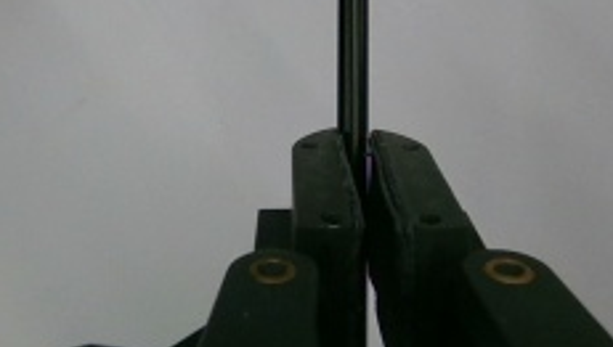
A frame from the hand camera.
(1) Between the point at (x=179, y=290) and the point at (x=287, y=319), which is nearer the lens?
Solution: point at (x=287, y=319)
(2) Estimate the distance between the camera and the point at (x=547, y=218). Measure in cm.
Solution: 18.4
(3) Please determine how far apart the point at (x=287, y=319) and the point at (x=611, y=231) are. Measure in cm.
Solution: 15.5
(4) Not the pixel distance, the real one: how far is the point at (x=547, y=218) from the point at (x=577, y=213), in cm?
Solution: 0.9
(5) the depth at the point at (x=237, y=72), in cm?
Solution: 20.6
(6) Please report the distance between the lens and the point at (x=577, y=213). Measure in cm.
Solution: 18.4
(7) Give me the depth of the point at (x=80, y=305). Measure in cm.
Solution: 18.8
